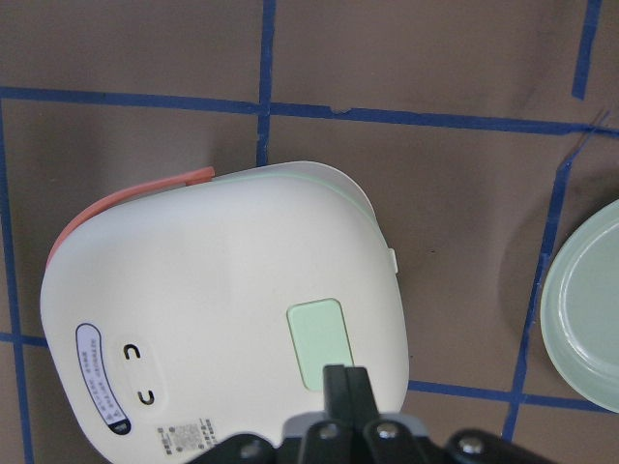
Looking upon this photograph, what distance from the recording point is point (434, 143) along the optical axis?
14.26 inches

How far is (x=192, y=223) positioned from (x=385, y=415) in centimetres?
12.7

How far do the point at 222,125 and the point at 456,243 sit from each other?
8.72 inches

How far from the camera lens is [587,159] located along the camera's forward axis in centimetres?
35.3

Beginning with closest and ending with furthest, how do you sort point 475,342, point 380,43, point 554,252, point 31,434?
point 380,43 → point 554,252 → point 475,342 → point 31,434

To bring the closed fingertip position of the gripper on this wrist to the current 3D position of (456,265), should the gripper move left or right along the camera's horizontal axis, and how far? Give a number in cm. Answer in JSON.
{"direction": "right", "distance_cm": 11.1}

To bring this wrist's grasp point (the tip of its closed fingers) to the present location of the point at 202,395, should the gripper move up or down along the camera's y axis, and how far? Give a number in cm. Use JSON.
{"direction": "down", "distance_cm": 2.2}

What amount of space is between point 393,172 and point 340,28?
121 mm

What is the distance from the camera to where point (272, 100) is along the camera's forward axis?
1.204 feet

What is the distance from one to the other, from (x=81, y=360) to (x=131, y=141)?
0.221 m

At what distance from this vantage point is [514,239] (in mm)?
374

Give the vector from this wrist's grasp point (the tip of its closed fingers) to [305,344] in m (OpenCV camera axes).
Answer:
(-0.016, -0.006, 0.051)

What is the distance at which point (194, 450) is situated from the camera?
22.9 centimetres

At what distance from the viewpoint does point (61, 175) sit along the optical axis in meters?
0.402

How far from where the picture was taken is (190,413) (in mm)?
224

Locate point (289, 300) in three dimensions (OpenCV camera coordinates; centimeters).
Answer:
(-1.2, 3.3, 20.6)

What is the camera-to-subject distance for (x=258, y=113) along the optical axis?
371 millimetres

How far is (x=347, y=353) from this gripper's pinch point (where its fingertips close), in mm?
51

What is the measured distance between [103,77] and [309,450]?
0.370 meters

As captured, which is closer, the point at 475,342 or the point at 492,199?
the point at 492,199

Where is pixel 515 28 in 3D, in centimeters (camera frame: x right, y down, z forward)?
(15.1, -15.2, 33.7)

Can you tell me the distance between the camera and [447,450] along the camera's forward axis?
0.106 m

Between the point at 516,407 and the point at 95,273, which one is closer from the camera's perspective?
the point at 95,273

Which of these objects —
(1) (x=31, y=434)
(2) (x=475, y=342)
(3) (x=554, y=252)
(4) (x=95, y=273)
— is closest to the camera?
(4) (x=95, y=273)

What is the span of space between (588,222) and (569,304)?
0.238 ft

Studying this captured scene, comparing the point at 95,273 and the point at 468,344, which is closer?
the point at 95,273

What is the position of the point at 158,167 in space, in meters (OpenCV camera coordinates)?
(-0.137, -0.054, 0.390)
